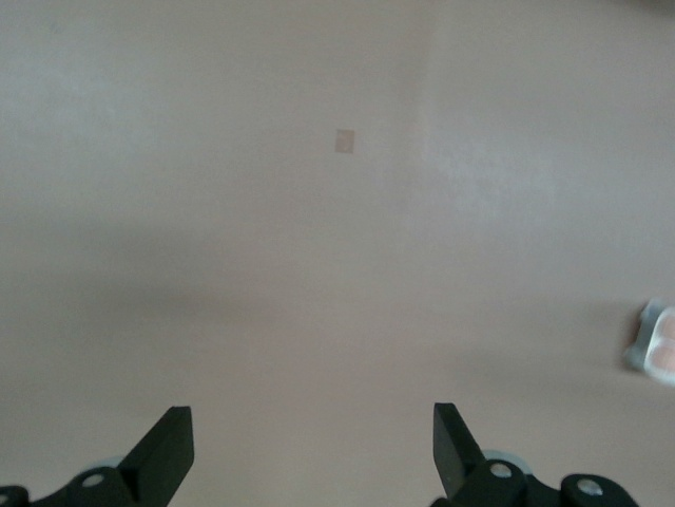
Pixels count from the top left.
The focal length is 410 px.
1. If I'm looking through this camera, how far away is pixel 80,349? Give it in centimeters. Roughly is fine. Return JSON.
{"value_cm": 55}
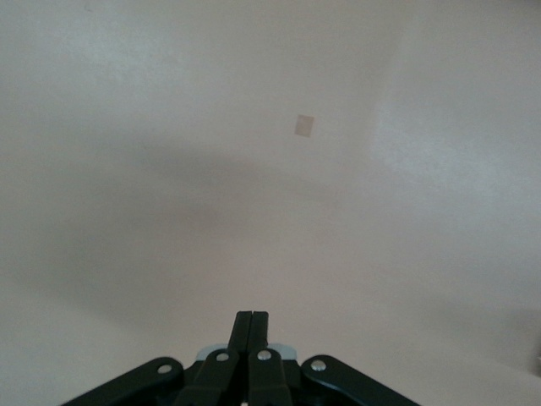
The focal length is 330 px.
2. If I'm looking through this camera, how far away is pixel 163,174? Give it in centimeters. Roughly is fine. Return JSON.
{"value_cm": 52}
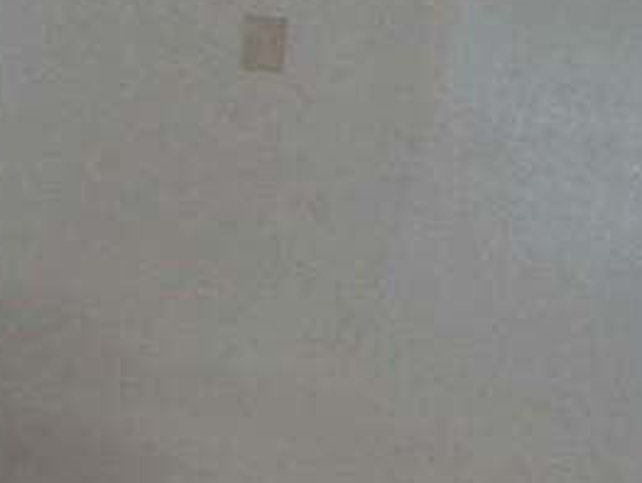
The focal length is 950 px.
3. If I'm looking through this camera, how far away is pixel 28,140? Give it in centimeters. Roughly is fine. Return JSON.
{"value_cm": 53}
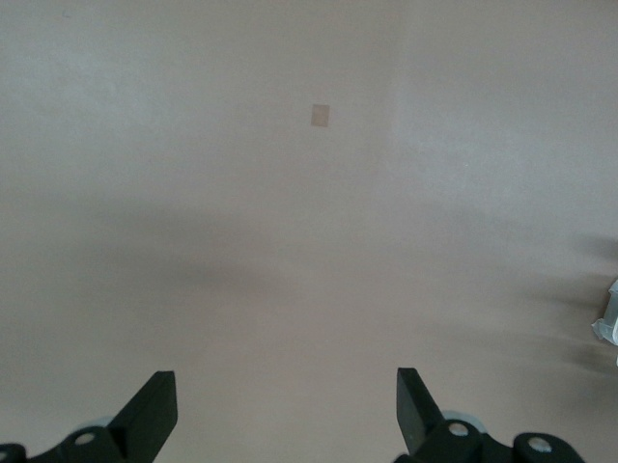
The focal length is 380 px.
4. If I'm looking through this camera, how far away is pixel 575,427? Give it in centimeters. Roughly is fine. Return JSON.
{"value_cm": 59}
